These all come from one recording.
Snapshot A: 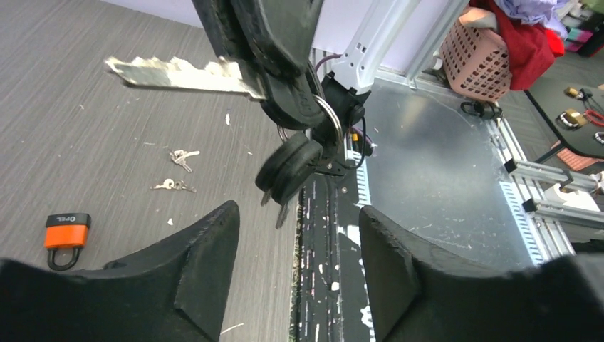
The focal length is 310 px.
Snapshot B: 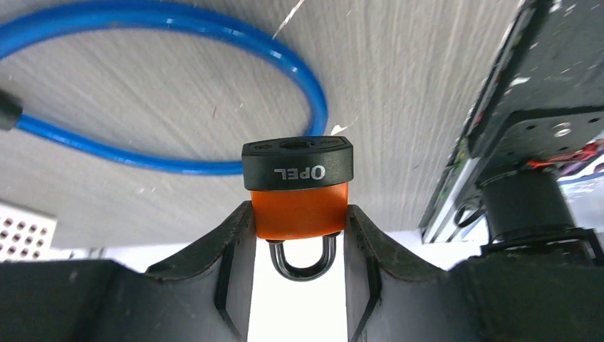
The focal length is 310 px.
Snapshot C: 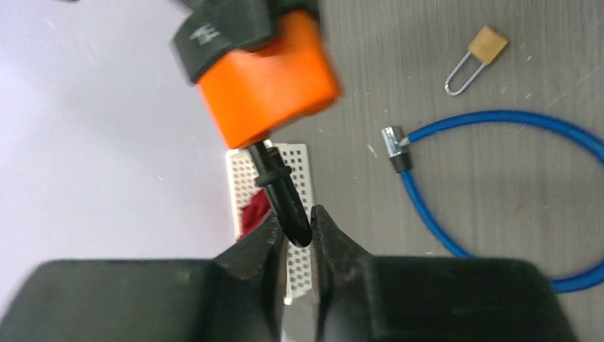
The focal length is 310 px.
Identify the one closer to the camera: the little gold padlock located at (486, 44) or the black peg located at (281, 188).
The black peg
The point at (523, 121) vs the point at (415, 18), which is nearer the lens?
The point at (523, 121)
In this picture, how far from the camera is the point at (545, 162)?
Roughly 11.1in
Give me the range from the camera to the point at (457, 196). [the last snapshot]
Roughly 13.9in
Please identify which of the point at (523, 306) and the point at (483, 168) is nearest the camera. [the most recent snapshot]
The point at (523, 306)
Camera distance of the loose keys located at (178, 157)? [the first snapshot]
Roughly 20.5in
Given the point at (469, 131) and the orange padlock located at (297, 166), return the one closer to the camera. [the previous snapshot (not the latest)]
The orange padlock located at (297, 166)
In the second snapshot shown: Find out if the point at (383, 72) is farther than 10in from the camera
No
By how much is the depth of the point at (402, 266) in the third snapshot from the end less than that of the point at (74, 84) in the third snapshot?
18.6in
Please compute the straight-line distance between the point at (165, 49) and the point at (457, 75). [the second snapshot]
Roughly 6.9in
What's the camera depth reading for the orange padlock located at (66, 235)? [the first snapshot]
Roughly 15.2in
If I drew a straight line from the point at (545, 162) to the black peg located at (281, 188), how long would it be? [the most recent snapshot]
Roughly 11.5in
